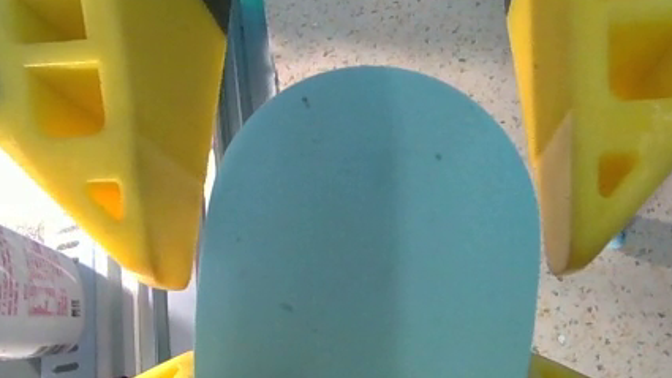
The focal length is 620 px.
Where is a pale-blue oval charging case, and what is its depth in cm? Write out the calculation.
Location: (370, 255)
Endpoints: (198, 295), (535, 307)
Size in the image = √((535 - 198)² + (307 - 295)²) = 337 px
Real size ≈ 3.9 cm
Distance from the camera = focal length × real size / size in the image = 620 × 3.9 / 337 = 7.2 cm
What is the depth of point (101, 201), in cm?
8.7
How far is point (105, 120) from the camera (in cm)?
8.5
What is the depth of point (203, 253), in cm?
7.4
